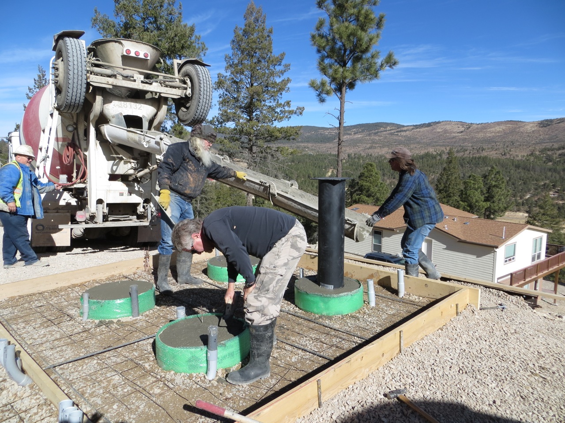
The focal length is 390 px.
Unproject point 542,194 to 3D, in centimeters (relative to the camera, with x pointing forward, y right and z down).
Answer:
(6044, 4059, -259)

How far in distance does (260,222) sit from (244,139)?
61.1 feet

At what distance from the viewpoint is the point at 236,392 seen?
264 cm

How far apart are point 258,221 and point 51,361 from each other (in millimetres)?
2043

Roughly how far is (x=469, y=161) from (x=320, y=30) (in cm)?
7013

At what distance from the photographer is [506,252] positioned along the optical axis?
18.1 metres

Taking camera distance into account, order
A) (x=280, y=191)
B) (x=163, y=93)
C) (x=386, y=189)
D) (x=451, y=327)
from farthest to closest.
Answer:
(x=386, y=189), (x=163, y=93), (x=280, y=191), (x=451, y=327)

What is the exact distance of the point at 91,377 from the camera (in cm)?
282

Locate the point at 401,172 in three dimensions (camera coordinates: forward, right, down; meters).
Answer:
(4.45, 1.37, -0.44)

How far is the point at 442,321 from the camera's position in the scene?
3887 mm

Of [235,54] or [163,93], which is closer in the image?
[163,93]

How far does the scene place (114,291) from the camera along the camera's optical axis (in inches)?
163

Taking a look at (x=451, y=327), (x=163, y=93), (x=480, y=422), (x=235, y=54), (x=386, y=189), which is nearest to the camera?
(x=480, y=422)

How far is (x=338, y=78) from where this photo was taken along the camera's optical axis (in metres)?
13.2

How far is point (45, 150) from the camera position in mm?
6504

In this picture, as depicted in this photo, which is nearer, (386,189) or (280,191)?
(280,191)

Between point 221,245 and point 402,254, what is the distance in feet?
10.1

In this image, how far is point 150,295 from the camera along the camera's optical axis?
13.3 feet

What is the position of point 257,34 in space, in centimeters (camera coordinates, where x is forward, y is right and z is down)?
(2083, -134, -954)

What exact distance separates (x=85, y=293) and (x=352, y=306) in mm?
2733

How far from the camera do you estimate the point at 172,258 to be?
235 inches

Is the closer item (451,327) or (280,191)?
(451,327)

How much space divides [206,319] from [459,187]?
107ft
